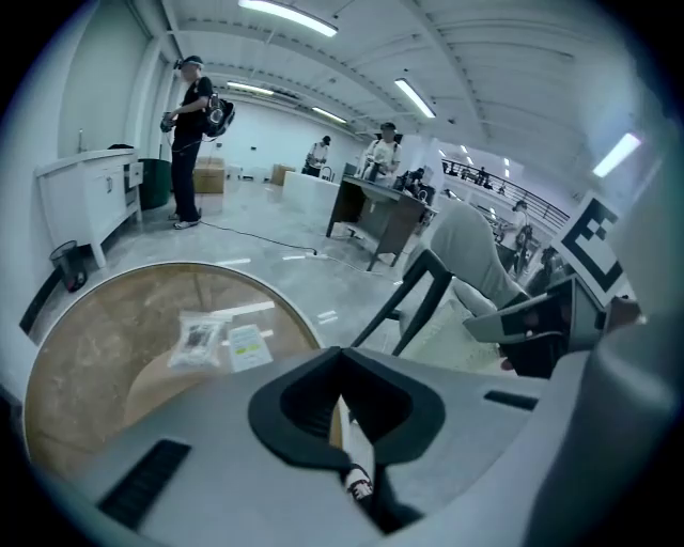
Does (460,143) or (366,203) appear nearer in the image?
(366,203)

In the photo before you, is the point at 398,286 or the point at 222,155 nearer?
the point at 398,286

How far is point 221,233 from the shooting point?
1.349 meters

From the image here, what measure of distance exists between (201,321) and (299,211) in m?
2.742

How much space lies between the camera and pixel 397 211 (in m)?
1.214

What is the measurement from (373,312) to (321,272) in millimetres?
514

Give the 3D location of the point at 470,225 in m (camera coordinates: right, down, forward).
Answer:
(0.491, -0.167, 0.499)

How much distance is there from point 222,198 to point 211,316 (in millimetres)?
3032

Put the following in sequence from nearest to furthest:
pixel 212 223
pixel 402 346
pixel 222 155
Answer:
1. pixel 402 346
2. pixel 212 223
3. pixel 222 155

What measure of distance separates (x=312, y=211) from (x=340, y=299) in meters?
2.000

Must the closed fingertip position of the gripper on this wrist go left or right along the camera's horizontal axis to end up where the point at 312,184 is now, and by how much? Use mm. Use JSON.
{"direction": "left", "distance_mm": 449}

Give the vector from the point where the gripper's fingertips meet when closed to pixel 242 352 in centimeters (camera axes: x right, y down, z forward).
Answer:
(-14.9, 6.5, 8.9)

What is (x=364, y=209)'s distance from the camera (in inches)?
77.87

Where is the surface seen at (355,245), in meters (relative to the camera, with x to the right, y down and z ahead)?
(0.197, -0.320, 2.022)

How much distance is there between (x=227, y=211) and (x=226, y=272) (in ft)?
6.870

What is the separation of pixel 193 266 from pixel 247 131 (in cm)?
582.5

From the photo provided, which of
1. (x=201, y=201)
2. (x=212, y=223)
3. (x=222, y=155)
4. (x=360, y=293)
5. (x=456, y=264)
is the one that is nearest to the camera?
(x=456, y=264)

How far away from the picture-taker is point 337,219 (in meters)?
1.877

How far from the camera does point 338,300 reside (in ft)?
3.530

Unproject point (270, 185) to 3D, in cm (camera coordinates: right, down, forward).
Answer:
(-212.3, -263.3, 444.8)

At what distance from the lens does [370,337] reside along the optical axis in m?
0.910

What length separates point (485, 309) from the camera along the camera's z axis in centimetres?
131.5

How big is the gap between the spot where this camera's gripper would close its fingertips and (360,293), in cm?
112.5

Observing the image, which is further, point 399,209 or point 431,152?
point 431,152

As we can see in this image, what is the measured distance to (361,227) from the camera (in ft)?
6.640

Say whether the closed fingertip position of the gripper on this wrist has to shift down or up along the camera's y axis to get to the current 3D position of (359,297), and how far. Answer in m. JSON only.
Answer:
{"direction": "down", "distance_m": 0.146}

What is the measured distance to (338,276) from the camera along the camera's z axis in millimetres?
1322
